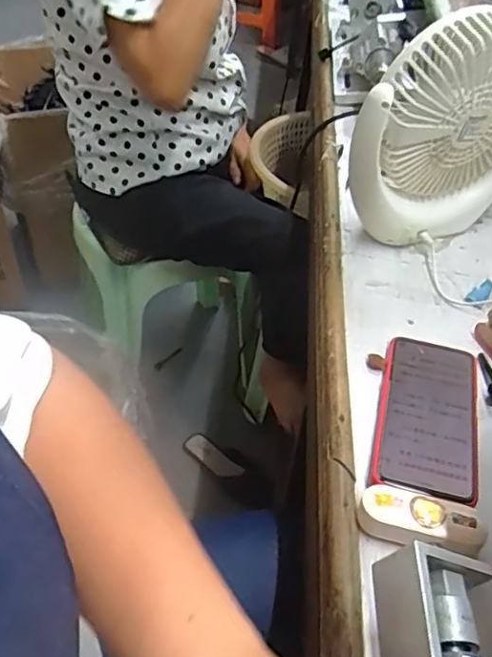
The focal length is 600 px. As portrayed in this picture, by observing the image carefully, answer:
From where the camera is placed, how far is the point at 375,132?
55.4 centimetres

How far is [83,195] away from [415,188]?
62.2 centimetres

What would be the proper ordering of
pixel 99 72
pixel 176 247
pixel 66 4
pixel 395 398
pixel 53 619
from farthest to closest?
pixel 176 247
pixel 99 72
pixel 66 4
pixel 395 398
pixel 53 619

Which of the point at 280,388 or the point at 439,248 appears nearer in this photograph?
the point at 439,248

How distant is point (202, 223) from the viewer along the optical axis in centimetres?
91.0

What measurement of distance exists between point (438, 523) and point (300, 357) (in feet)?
1.977

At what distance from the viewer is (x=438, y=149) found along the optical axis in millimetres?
572

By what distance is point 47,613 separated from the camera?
246 millimetres

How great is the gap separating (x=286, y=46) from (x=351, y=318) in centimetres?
246.2

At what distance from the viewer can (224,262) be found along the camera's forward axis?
0.936m

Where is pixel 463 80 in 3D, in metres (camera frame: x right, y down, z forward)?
(0.186, -0.211, 0.519)

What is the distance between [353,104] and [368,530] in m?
0.633

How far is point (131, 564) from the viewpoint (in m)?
0.267

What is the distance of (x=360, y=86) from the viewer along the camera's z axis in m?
0.848

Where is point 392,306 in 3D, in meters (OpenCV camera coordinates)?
(0.141, -0.021, 0.575)

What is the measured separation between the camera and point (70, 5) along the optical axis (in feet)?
2.509

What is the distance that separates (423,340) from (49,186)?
1.087 m

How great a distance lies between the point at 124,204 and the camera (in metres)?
0.958

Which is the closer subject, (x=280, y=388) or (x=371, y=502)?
(x=371, y=502)

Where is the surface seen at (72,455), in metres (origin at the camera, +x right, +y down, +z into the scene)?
(-0.090, 0.066, 0.311)

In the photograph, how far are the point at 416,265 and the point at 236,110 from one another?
509 mm

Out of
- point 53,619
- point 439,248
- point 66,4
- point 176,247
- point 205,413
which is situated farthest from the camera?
point 205,413

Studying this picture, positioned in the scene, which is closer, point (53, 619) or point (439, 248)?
point (53, 619)
